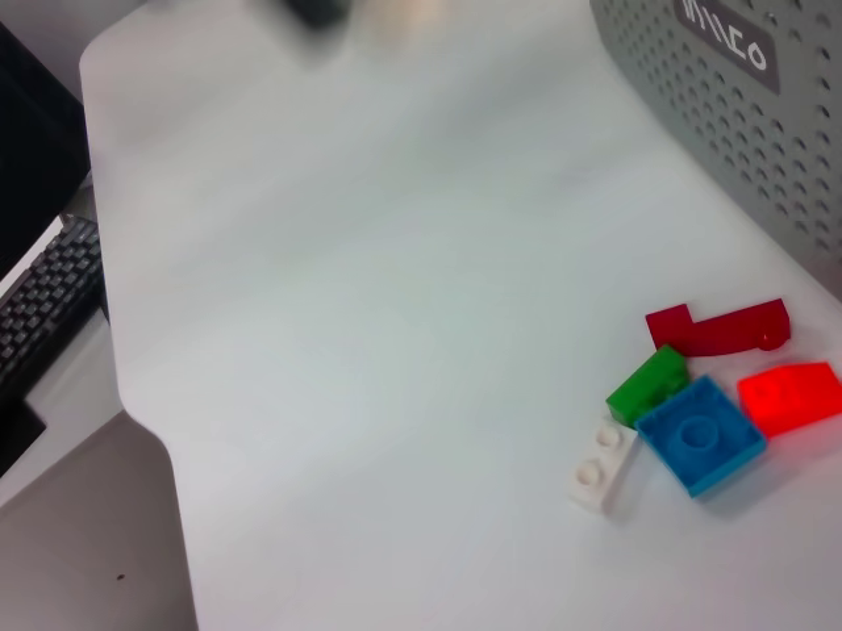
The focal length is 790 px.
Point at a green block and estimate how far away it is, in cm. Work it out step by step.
Position in the image: (662, 377)
Endpoints: (616, 420), (683, 357)
Size in the image = sqrt((683 - 616)^2 + (420 - 357)^2) = 92 px
True size: about 3.4 cm
Distance from the camera = focal length * true size / size in the image = 790 * 3.4 / 92 = 29.2 cm
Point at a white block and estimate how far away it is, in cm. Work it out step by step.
Position in the image: (597, 473)
Endpoints: (582, 505), (622, 424)
Size in the image = sqrt((622 - 582)^2 + (505 - 424)^2) = 90 px
True size: about 3.4 cm
Distance from the camera = focal length * true size / size in the image = 790 * 3.4 / 90 = 29.8 cm
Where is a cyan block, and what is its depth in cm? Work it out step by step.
Position in the image: (697, 433)
Endpoints: (671, 399), (733, 472)
Size in the image = sqrt((733 - 671)^2 + (472 - 399)^2) = 96 px
True size: about 3.2 cm
Distance from the camera = focal length * true size / size in the image = 790 * 3.2 / 96 = 26.3 cm
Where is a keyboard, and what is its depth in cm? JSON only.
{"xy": [57, 295], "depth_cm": 82.4}
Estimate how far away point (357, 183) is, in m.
0.44
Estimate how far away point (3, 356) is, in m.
0.80
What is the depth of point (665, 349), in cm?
29.9
